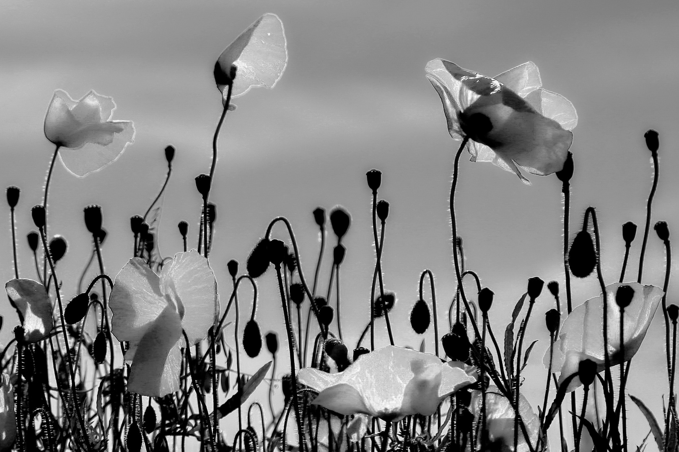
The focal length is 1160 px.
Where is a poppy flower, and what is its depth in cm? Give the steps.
Location: (392, 390)
Endpoints: (300, 382), (477, 377)
Size in pixels = sqrt((477 - 300)^2 + (382 - 377)^2) = 177 px
Physical size: about 6.7 cm
Distance = focal length * physical size / size in pixels = 1160 * 6.7 / 177 = 43.9 cm
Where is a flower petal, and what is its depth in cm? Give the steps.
Location: (191, 293)
Endpoints: (181, 252), (203, 337)
Size in pixels = sqrt((203 - 181)^2 + (337 - 252)^2) = 88 px
Physical size: about 3.6 cm
Distance = focal length * physical size / size in pixels = 1160 * 3.6 / 88 = 47.5 cm
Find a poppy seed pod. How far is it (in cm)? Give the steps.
Location: (582, 255)
Endpoints: (580, 277), (583, 230)
Size in pixels = sqrt((583 - 580)^2 + (277 - 230)^2) = 47 px
Physical size: about 2.0 cm
Distance = focal length * physical size / size in pixels = 1160 * 2.0 / 47 = 49.4 cm
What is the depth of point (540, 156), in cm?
47.2
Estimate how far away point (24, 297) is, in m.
0.571
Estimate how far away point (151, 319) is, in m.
0.467
